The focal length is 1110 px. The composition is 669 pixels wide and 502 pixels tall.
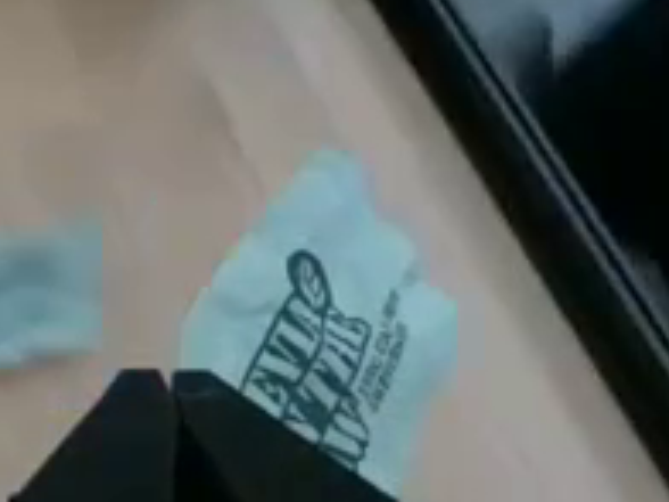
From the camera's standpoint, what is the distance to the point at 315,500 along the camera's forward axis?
79 mm

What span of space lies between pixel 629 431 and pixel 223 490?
0.32 metres

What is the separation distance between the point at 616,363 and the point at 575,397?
2.4 centimetres

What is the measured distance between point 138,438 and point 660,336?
324 mm

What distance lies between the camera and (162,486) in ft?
0.26

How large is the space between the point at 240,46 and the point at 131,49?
4.9 cm

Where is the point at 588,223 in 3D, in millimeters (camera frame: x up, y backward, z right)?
(10, -406, 82)

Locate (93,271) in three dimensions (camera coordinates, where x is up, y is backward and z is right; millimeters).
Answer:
(-5, -258, -57)

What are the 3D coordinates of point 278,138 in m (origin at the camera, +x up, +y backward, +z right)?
(0.034, -0.343, -0.018)

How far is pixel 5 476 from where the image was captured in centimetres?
21.2

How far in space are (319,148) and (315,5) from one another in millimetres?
77

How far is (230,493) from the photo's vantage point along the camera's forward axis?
81mm

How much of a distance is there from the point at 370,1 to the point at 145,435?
1.193 ft

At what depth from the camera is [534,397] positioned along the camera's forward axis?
0.36m

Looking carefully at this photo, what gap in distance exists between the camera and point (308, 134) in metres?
0.36

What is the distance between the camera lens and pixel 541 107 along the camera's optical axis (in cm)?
207.4

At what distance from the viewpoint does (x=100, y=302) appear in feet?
0.84

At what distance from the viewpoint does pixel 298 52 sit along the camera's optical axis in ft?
1.24
